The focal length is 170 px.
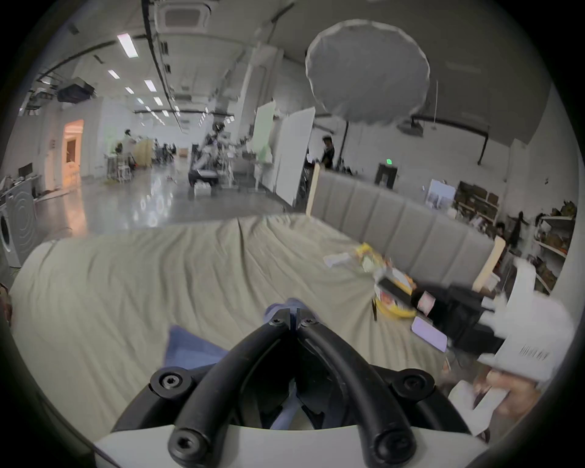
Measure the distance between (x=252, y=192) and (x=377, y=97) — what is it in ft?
10.220

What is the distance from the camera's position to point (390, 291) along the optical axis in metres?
0.495

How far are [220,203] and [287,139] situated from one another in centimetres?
166.3

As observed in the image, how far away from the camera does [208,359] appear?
0.899ft

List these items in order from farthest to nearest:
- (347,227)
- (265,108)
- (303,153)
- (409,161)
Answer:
(409,161)
(265,108)
(303,153)
(347,227)

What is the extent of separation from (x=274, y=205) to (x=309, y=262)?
8.024ft

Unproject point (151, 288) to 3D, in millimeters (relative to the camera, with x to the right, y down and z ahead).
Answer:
(-417, 158, 387)

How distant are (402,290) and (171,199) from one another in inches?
127.61

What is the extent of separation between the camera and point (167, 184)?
3274mm

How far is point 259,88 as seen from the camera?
4.414m

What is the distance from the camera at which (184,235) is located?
2.266ft

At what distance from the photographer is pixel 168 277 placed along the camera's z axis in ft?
1.463

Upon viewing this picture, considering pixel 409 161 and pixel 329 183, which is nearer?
pixel 329 183

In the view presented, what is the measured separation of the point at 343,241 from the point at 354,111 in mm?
947

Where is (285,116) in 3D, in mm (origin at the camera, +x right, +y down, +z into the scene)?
(-132, -2311, 2876)

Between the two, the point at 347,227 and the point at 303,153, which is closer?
the point at 347,227

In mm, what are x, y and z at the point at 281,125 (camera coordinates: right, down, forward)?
(-229, -2211, 3047)

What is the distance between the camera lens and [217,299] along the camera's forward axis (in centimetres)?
43.4

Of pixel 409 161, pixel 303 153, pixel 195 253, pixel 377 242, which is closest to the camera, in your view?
pixel 195 253

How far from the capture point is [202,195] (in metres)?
2.907

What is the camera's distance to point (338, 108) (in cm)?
100.7

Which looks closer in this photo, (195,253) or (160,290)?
(160,290)

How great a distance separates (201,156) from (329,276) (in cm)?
386.7
